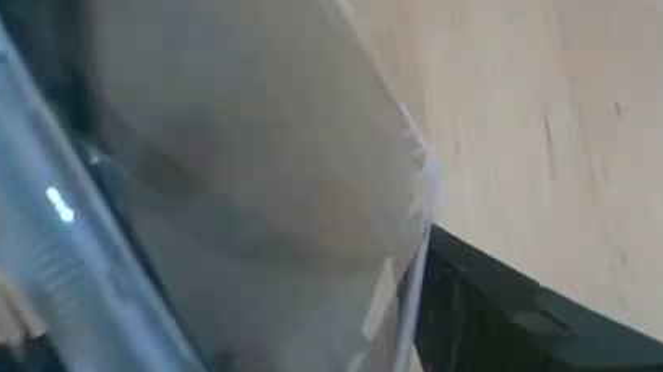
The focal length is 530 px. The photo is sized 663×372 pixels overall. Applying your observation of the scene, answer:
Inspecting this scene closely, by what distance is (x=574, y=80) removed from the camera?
0.176m

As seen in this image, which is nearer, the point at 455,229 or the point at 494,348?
the point at 494,348

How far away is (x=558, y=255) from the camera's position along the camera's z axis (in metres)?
0.156

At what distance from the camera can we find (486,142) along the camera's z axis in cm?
16.4

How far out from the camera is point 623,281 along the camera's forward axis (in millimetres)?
156

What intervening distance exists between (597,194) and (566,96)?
32 millimetres

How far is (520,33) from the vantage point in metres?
0.179

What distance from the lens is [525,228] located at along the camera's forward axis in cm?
15.7

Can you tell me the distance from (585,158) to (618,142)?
0.013 metres

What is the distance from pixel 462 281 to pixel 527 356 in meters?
0.016

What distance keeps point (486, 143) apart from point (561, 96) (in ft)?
0.103

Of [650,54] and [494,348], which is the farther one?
[650,54]

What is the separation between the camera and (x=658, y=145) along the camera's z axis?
0.172 meters

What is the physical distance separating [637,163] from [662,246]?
0.025 meters

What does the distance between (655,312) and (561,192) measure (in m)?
0.039

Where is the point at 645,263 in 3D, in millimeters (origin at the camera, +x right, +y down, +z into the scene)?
(87, 21, 159)

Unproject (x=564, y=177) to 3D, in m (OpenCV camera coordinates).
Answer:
(0.068, -0.003, 0.164)

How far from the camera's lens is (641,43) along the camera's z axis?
0.184m

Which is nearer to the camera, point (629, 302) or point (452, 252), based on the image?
point (452, 252)

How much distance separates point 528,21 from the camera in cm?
18.1

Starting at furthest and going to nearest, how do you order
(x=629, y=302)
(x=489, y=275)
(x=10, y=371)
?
1. (x=629, y=302)
2. (x=489, y=275)
3. (x=10, y=371)

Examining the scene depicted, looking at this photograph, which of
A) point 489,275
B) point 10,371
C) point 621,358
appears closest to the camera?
point 10,371

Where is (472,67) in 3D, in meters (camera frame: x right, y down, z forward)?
(0.044, -0.038, 0.173)
